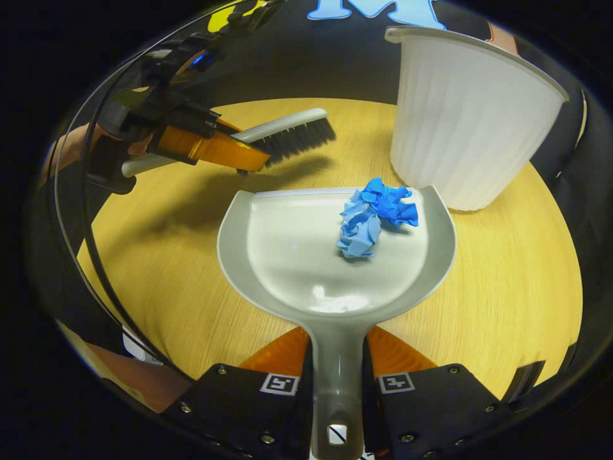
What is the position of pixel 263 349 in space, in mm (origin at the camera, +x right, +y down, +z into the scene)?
(-29, 80, 102)

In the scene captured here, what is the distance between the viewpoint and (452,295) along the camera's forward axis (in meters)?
0.148

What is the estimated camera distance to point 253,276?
0.168 meters

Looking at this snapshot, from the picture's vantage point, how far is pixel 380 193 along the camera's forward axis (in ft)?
0.567

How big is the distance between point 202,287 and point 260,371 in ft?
0.504

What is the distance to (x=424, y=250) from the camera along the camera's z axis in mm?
158

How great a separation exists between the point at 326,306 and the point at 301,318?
31 millimetres

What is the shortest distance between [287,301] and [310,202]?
109mm

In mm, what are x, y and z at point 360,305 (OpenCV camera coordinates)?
(41, 68, 147)

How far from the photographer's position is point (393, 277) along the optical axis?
15.4cm

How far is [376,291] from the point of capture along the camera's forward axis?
15.1 centimetres

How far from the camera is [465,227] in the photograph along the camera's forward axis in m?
0.183

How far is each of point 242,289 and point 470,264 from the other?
0.713 ft

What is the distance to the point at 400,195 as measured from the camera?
171 mm

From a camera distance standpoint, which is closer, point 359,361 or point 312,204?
point 359,361

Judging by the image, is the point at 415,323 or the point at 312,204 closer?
the point at 415,323

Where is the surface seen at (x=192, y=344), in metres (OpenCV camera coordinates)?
(-0.129, 0.135, 0.161)

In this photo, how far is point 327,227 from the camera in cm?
18.9

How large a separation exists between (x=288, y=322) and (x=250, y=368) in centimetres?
8.8

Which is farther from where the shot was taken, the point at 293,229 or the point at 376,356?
the point at 293,229

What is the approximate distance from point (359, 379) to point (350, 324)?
44 mm
